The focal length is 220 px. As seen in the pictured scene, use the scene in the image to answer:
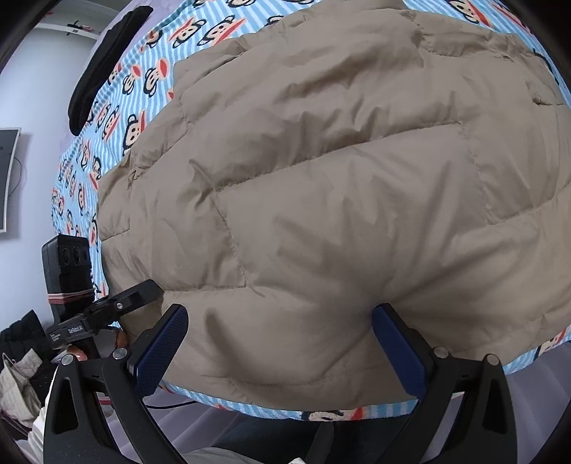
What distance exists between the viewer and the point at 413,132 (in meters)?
0.081

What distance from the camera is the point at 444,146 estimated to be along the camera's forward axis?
0.075 m

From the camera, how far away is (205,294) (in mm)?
134

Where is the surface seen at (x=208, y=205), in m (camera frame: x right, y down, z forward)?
(-0.040, -0.022, 0.119)

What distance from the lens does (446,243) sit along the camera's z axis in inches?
3.01

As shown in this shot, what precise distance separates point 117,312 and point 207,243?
4.94 inches

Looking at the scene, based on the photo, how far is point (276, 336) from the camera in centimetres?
10.8

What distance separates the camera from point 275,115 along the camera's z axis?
0.311 feet

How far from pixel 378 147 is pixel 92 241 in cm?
54.8

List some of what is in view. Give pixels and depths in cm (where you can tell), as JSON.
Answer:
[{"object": "tan quilted puffer jacket", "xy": [321, 199], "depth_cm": 9.4}, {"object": "blue-striped monkey-print blanket", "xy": [118, 118], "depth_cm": 29.0}, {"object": "black cloth", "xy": [104, 60]}]

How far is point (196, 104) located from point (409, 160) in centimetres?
13.9

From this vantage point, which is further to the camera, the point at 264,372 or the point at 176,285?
the point at 176,285

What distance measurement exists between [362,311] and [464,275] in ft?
0.178

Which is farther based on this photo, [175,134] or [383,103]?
[175,134]

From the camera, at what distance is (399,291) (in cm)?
9.0

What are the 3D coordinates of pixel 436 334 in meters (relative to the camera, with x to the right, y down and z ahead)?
(0.083, 0.048, 0.088)

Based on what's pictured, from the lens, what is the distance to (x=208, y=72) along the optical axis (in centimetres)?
13.0
